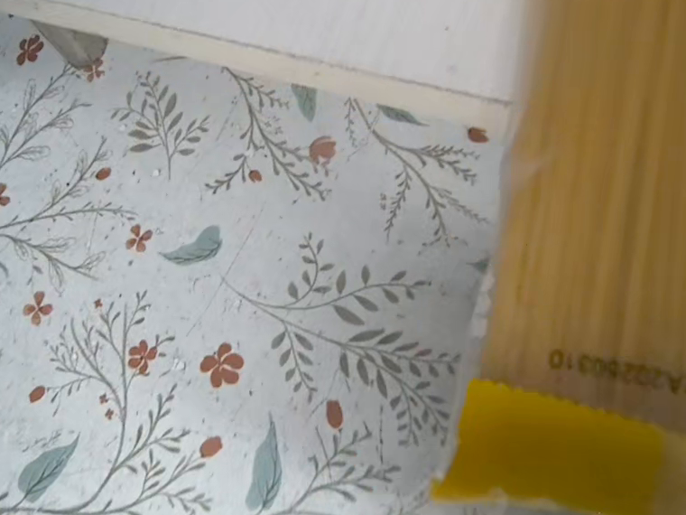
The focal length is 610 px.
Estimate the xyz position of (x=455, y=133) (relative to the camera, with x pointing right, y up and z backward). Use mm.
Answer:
(43, 46, -250)

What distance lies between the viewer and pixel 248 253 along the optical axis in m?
0.249

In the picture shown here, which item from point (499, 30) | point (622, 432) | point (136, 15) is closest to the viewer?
point (622, 432)

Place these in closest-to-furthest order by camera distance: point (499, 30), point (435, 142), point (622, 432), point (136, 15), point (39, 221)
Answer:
point (622, 432) → point (499, 30) → point (136, 15) → point (435, 142) → point (39, 221)

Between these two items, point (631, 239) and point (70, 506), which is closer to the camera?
point (631, 239)

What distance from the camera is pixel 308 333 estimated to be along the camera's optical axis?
0.769 feet

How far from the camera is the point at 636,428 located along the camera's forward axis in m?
0.123

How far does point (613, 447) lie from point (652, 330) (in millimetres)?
23

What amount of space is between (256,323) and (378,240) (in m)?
0.057

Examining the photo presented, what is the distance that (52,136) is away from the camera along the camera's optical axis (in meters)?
0.287

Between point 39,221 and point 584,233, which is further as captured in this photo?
point 39,221

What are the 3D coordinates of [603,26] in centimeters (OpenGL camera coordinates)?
(6.0, 5.1, -15.2)

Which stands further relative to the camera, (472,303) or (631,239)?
(472,303)

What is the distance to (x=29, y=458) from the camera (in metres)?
0.238

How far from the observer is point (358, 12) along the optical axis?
19.7cm

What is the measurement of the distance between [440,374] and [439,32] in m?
0.108

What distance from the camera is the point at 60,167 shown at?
0.280 metres

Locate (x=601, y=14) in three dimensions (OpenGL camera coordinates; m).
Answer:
(0.060, 0.054, -0.153)

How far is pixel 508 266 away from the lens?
141 millimetres

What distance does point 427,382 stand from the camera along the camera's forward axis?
0.222 m

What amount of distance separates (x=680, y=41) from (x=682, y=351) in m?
0.066

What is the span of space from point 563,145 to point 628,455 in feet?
0.209

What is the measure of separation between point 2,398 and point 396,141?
197 millimetres
